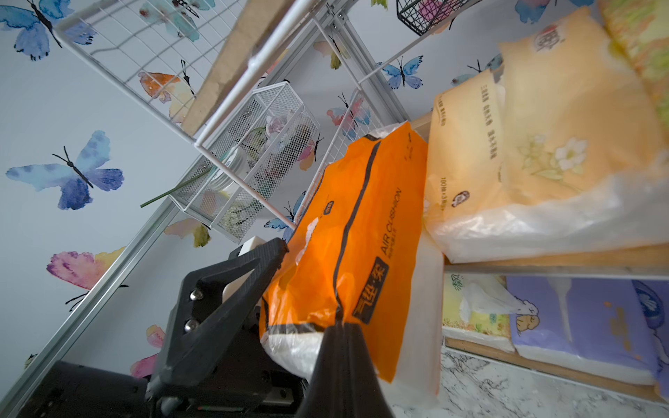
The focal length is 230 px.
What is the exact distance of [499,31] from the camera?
467 mm

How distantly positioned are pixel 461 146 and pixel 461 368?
0.323 m

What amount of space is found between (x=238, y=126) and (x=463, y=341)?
0.535 meters

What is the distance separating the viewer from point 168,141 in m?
0.479

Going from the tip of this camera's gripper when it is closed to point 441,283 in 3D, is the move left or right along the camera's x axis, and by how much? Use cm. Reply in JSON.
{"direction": "right", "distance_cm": 6.2}

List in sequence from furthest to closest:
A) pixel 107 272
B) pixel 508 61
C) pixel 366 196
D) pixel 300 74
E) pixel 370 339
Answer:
pixel 300 74 → pixel 107 272 → pixel 508 61 → pixel 366 196 → pixel 370 339

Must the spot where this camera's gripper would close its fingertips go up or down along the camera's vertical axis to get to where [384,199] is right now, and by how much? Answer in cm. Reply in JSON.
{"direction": "up", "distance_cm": 5.5}

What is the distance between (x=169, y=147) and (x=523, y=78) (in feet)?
1.873

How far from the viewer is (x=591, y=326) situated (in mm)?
223

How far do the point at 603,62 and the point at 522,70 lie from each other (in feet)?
0.123

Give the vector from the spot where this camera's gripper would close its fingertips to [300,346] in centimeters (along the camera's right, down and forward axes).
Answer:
(-1.6, 0.4, 0.4)

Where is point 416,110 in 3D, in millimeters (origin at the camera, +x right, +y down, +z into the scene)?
(251, -282, 727)

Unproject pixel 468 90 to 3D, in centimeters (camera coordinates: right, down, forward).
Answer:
(9.6, -7.9, 16.9)

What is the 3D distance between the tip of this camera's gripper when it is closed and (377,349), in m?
0.017

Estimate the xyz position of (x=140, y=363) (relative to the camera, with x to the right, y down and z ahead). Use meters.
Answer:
(-0.398, 0.296, 0.475)

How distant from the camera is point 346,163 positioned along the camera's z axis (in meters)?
0.174

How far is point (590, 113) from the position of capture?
10.2cm

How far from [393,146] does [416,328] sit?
10.5 centimetres

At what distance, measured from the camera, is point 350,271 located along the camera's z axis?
0.106 m

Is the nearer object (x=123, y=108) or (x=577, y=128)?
(x=577, y=128)

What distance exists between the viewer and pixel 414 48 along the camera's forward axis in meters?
0.590

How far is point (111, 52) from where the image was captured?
421 mm

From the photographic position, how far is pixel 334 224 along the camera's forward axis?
0.434ft

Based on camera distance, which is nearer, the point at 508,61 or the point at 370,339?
the point at 370,339

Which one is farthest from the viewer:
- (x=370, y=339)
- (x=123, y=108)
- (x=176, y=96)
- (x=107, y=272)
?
(x=176, y=96)

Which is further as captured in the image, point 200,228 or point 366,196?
point 200,228

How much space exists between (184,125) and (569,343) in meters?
0.372
